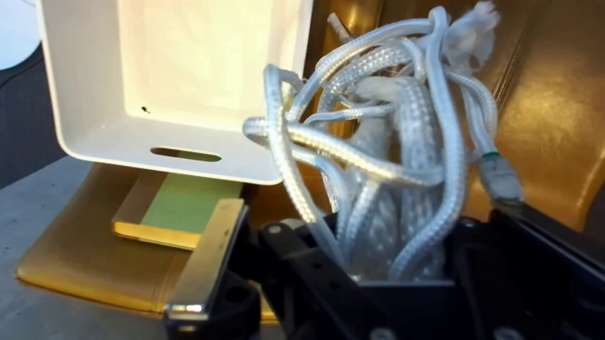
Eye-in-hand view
Question: Taking depth into account, what's the distance between the spot at (x=301, y=250) and the basket at (x=118, y=139)? Reply in plain English.
Answer: Close to 18.7 inches.

Question: is the spot at (x=301, y=250) nearer to camera compared to the spot at (x=110, y=113)
True or false?
Answer: True

Question: Along the viewing direction, how far away is the basket at (x=118, y=139)? Reply in plain English.
Answer: Roughly 19.5 inches.

Question: Between the spot at (x=531, y=108) and the spot at (x=64, y=36), which is nearer the lens? Reply in plain English.
Answer: The spot at (x=64, y=36) is the nearer one.

Question: Is the camera closer to the spot at (x=306, y=297) than to the spot at (x=41, y=95)? True or false?
Answer: True

Question: Based on this photo, what's the distance between the spot at (x=110, y=113) and the spot at (x=531, y=108)? Reply in plain English.
Answer: Around 25.4 inches.

Question: What's the camera depth reading for the spot at (x=217, y=188)? Reply in plain English.
Answer: I'd estimate 20.9 inches.

